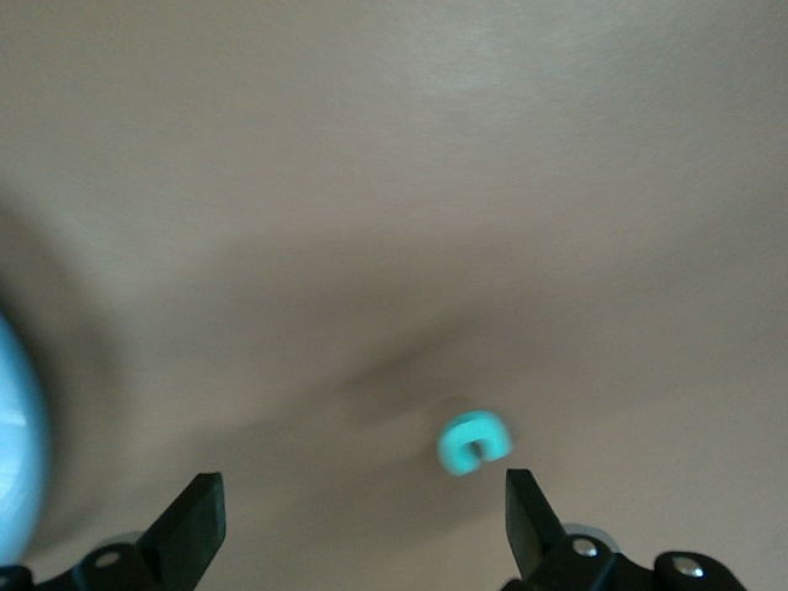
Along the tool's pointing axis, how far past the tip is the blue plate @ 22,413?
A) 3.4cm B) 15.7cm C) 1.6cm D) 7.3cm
C)
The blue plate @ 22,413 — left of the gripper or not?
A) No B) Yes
B)
